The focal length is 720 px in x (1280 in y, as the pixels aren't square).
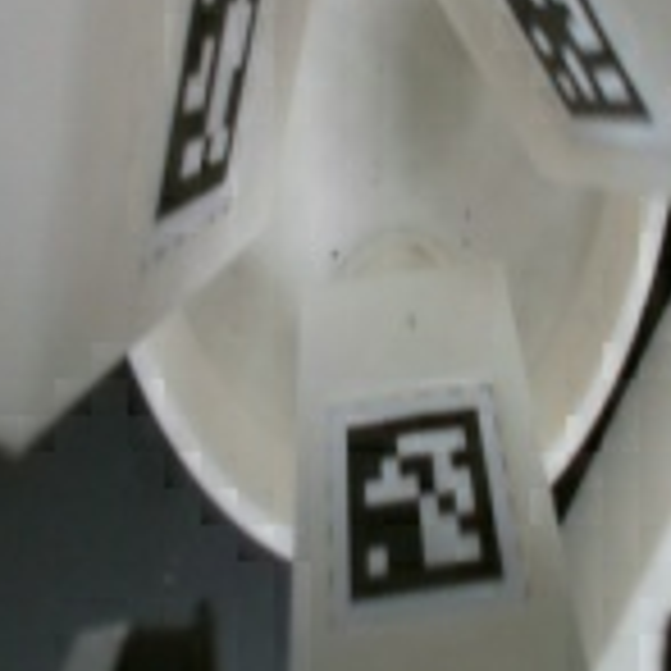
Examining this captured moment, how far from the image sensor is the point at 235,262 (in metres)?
0.15

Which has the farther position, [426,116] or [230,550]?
[230,550]

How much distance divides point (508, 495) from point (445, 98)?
0.181 feet

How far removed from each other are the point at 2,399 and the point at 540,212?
0.11 metres

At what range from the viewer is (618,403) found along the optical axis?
6.40 inches

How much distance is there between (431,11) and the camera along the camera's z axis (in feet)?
0.45

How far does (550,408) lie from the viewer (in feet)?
0.45

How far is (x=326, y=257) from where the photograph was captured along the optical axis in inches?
5.81

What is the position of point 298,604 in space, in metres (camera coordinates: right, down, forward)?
(-0.005, 0.020, 0.096)

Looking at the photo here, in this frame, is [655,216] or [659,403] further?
[659,403]

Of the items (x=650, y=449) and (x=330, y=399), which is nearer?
(x=330, y=399)

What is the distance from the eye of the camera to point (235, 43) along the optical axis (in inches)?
3.75

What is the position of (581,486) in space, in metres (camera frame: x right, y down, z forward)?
(0.058, 0.020, 0.167)

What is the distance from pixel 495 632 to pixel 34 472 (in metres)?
0.12

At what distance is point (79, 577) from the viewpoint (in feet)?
0.58

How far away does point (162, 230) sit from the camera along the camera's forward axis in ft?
0.29

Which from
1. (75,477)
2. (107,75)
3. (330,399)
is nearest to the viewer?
(107,75)

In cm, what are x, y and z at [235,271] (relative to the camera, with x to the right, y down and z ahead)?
(-2.0, -0.7, 14.6)

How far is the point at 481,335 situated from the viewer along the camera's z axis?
11.8 cm

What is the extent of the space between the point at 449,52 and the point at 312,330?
0.04m

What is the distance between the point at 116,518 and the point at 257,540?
0.03 metres

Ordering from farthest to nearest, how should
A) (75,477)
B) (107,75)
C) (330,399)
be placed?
(75,477)
(330,399)
(107,75)
